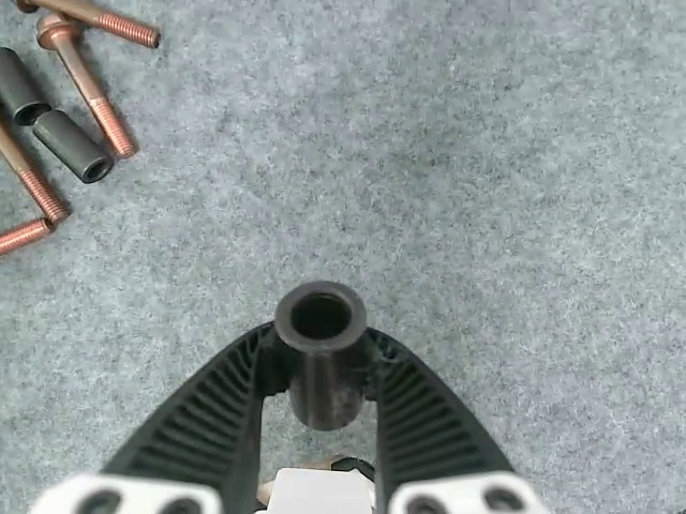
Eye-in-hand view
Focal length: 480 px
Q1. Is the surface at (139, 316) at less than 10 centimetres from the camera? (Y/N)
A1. N

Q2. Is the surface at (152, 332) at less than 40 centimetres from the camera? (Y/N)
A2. Y

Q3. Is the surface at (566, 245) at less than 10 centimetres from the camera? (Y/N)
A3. N

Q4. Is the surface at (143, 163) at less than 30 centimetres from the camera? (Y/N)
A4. Y

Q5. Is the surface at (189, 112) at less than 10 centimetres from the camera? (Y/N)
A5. N

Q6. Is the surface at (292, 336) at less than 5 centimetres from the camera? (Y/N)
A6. N

